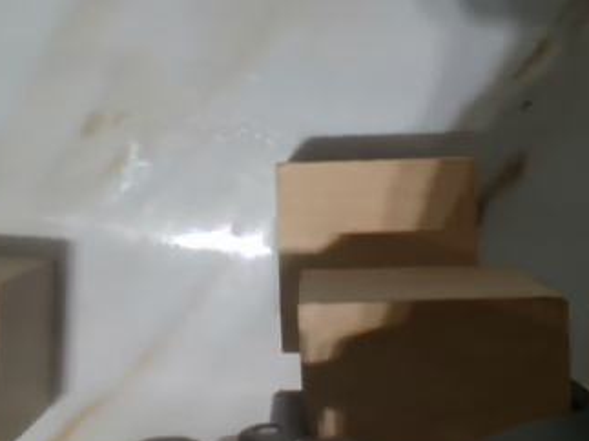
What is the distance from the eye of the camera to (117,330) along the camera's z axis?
1.027 feet

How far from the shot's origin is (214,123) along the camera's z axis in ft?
0.999

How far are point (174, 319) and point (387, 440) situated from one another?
151 mm

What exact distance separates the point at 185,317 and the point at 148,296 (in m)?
0.016

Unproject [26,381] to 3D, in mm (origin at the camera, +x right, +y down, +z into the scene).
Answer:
(-94, 56, 288)

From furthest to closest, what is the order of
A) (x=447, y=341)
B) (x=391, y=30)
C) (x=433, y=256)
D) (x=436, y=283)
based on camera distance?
1. (x=391, y=30)
2. (x=433, y=256)
3. (x=436, y=283)
4. (x=447, y=341)

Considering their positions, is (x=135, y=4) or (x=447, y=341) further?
(x=135, y=4)

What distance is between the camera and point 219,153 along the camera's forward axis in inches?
12.02

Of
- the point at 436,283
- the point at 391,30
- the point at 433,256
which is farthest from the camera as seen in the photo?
the point at 391,30

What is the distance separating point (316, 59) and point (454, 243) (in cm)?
9.4

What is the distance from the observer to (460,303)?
0.173 m

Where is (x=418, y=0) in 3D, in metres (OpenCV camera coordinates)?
(0.045, -0.079, 0.297)

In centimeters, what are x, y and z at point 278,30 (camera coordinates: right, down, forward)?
(-0.6, -7.0, 30.0)

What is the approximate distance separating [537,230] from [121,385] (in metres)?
0.166

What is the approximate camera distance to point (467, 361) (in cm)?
17.4

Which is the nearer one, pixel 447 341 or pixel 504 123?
pixel 447 341

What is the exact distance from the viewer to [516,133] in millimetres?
300

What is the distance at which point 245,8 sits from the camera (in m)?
0.300

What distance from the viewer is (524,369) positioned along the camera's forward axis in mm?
173

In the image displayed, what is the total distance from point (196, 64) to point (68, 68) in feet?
0.157

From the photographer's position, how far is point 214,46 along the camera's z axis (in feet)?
0.991

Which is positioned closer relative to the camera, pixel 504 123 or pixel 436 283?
pixel 436 283

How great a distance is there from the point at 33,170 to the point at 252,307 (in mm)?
97
